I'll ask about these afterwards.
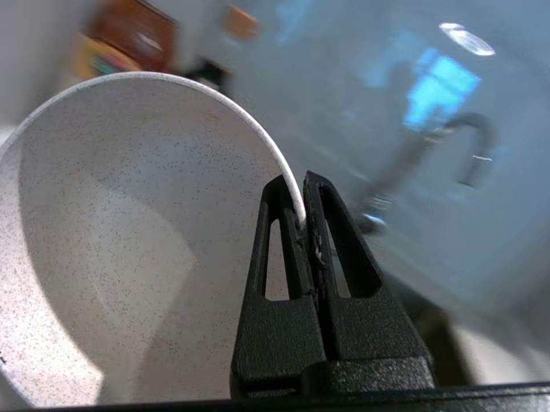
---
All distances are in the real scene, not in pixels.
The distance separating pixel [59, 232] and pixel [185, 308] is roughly 6.9 cm.
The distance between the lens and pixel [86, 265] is 17.9 cm.
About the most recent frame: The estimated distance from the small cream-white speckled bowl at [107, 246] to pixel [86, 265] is 1.3 cm.
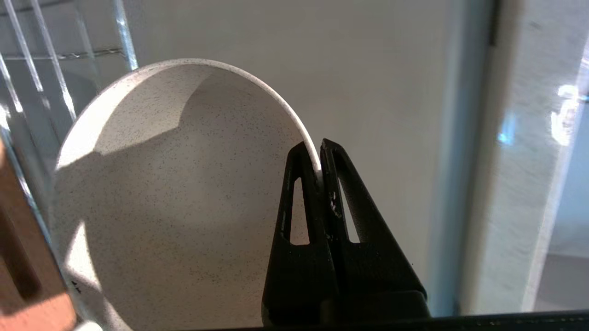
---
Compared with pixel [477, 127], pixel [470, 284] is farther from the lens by 3.6 cm.
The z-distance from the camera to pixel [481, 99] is 22.6 cm.
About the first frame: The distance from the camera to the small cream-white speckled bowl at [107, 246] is 18.2 cm.
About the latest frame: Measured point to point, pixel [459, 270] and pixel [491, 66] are 18.3 cm apart.
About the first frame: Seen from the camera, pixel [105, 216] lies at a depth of 18.1 cm.
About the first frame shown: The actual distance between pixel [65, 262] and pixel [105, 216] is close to 2.8 cm.
